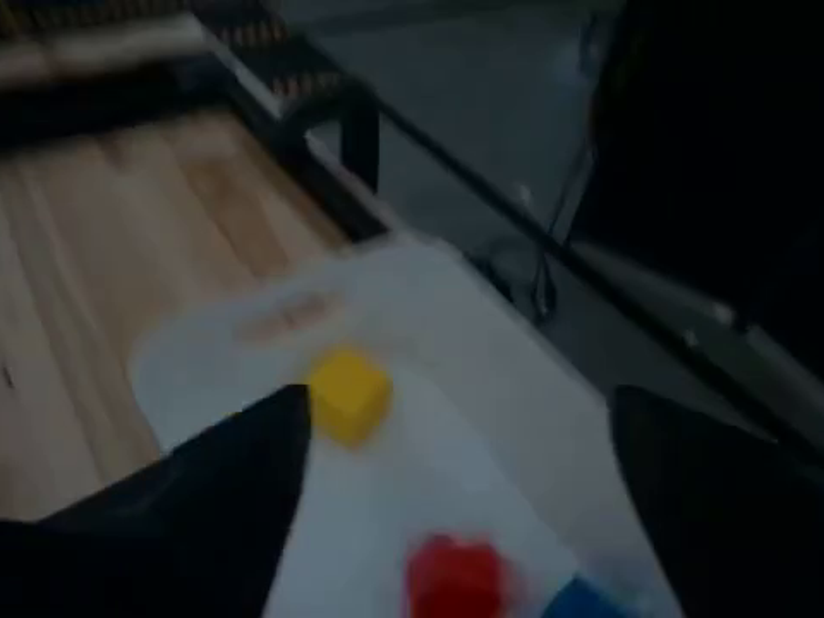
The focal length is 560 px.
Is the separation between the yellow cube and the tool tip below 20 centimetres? Yep.
